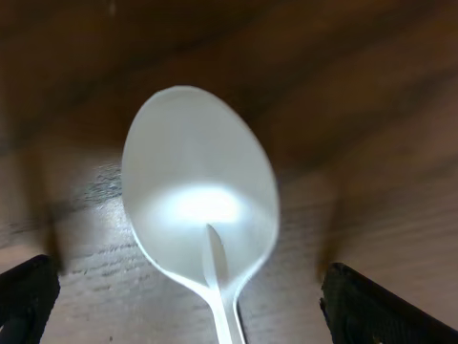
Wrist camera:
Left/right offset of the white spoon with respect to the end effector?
I'd say 0.004 meters right.
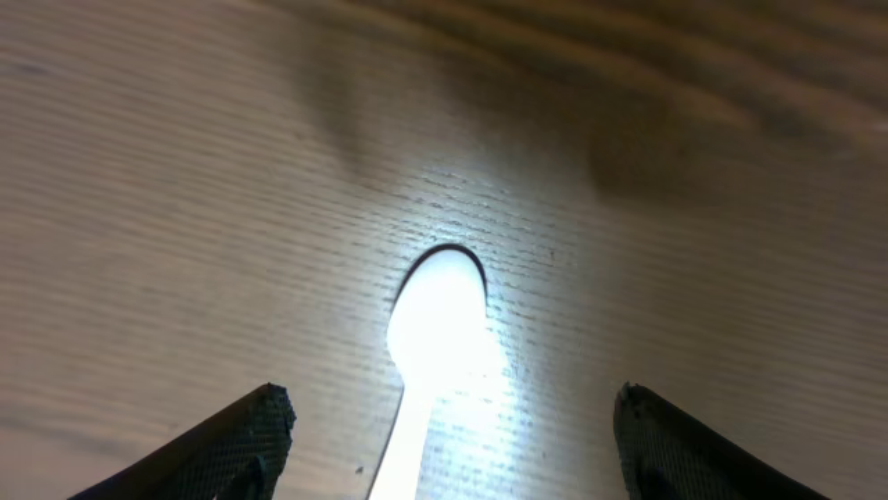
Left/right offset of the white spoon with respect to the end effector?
I'd say 0.002 meters left.
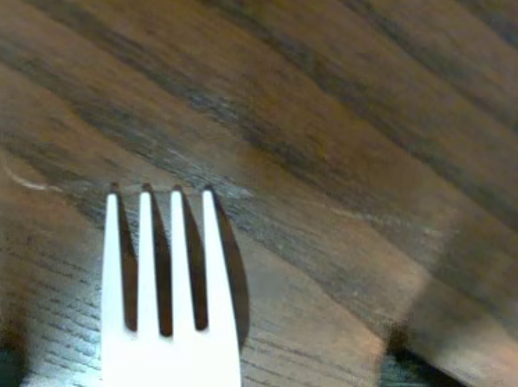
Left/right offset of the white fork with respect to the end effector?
I'd say 0.004 meters left.
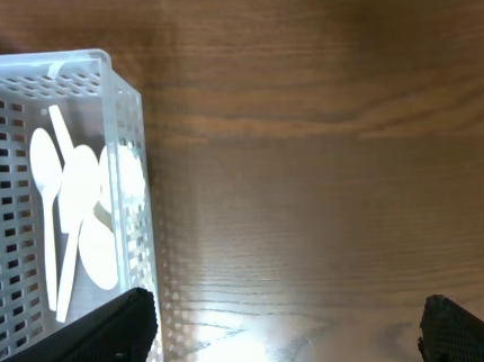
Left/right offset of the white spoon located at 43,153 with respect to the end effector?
I'd say 0.218 meters left.
